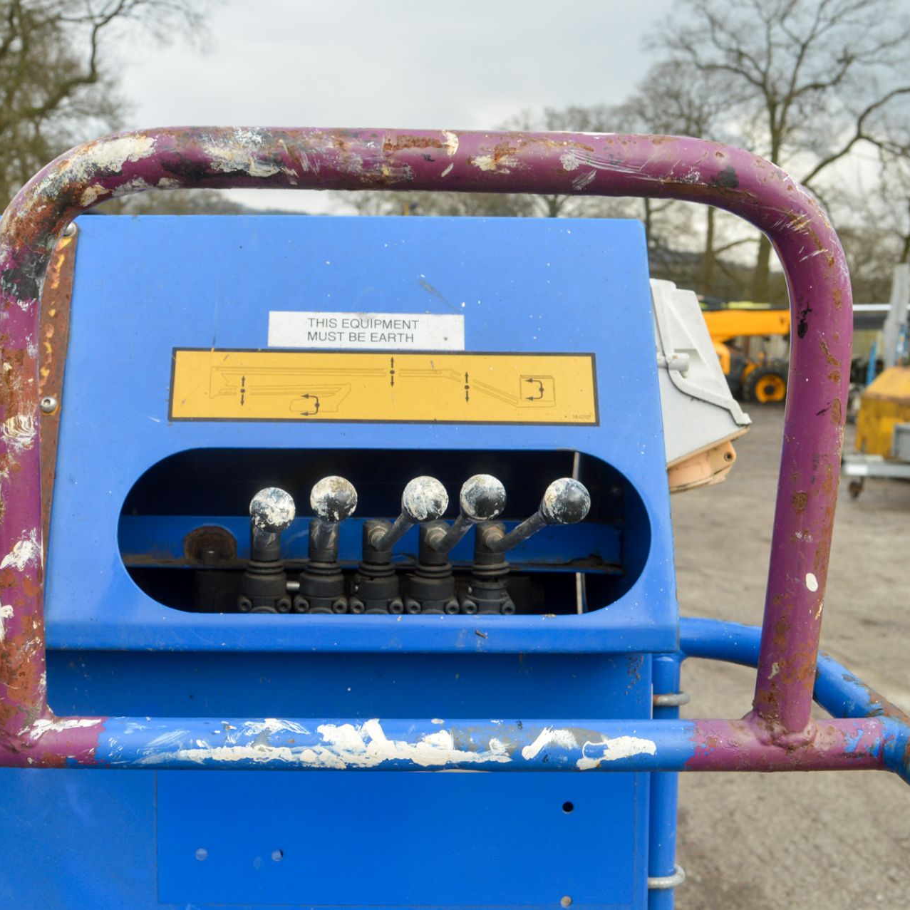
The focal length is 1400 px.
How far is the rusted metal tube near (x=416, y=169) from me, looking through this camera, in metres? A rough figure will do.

The camera sees the rusted metal tube near (x=416, y=169) at a depth of 0.61 metres.

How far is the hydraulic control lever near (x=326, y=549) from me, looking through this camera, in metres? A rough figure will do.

The camera sees the hydraulic control lever near (x=326, y=549) at a depth of 0.87 metres.

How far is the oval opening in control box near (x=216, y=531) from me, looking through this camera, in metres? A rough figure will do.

The camera sees the oval opening in control box near (x=216, y=531) at a depth of 0.92 metres.

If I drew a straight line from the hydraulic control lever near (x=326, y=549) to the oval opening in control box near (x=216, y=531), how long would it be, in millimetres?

In the real scene, the hydraulic control lever near (x=326, y=549) and the oval opening in control box near (x=216, y=531) are separated by 91 millimetres, point to point.

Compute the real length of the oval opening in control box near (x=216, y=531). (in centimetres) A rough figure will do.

The estimated length of the oval opening in control box near (x=216, y=531) is 37 centimetres.

